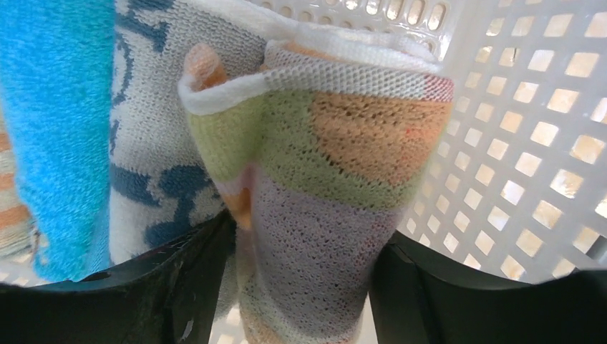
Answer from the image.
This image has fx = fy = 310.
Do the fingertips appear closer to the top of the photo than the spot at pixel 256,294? yes
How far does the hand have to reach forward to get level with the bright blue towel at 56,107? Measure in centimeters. approximately 1.5 centimeters
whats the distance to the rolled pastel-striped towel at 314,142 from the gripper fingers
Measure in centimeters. approximately 7.1 centimeters
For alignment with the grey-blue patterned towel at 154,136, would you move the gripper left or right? left
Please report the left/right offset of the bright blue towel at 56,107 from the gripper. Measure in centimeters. 9.1 centimeters left
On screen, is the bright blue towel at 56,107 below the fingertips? no
